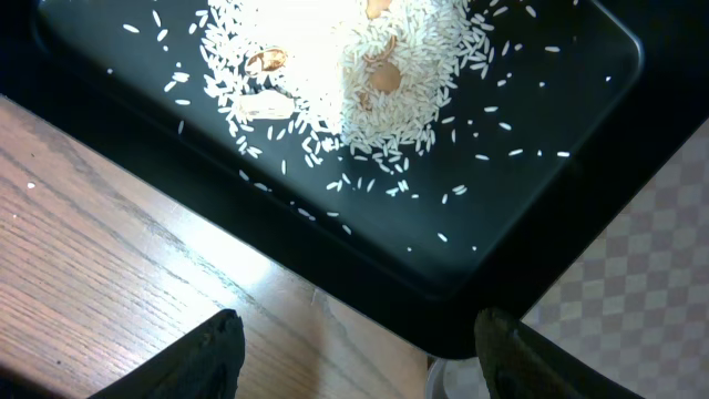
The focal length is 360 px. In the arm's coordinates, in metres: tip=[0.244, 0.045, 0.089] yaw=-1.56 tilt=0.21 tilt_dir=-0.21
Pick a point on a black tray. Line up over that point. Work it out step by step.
Black tray: at (622, 121)
Going straight down, the gripper lands at: (346, 216)
Offset right in the image ≈ 0.134 m
Offset up in the image ≈ 0.052 m
Image right, in the arm's axes = (cos(yaw), sin(yaw)) = (cos(-1.56), sin(-1.56)) = (0.011, -1.000)
Image up, in the arm's axes = (-sin(yaw), cos(yaw)) = (1.000, 0.011)
Move = offset right * image right + offset up * image up = 0.134 * (0.011, -1.000) + 0.052 * (1.000, 0.011) = (0.053, -0.133) m
Goal = tip + move = (0.244, 0.045) + (0.053, -0.133) = (0.297, -0.088) m
Length of the move = sqrt(0.053^2 + (-0.133)^2) = 0.143 m
Lined up before the move (within 0.02 m)? 0.143 >= 0.02, so no
